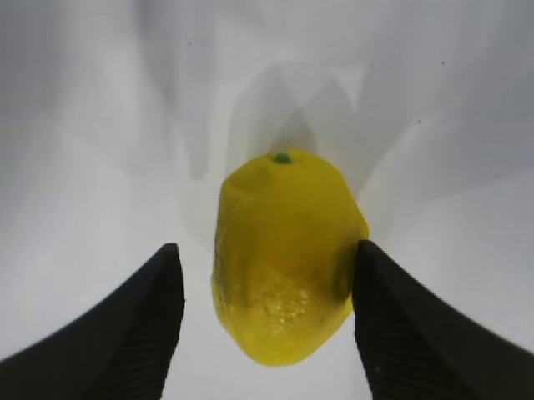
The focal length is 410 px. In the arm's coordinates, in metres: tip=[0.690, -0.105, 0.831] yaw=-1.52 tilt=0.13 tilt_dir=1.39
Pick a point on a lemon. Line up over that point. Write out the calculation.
Lemon: at (284, 259)
Spot straight below the gripper: (264, 270)
Offset right in the image ~ 0.006 m
Offset up in the image ~ 0.007 m
Image right, in the arm's axes = (cos(yaw), sin(yaw)) = (cos(-1.52), sin(-1.52)) = (0.051, -0.999)
Image up, in the arm's axes = (-sin(yaw), cos(yaw)) = (0.999, 0.051)
Move = offset right * image right + offset up * image up = 0.006 * (0.051, -0.999) + 0.007 * (0.999, 0.051) = (0.007, -0.006) m
Target = tip + move = (0.690, -0.105) + (0.007, -0.006) = (0.697, -0.111) m
Distance to move = sqrt(0.007**2 + (-0.006)**2) = 0.009 m
Lined up before moving (within 0.02 m)? 0.009 < 0.02, so yes
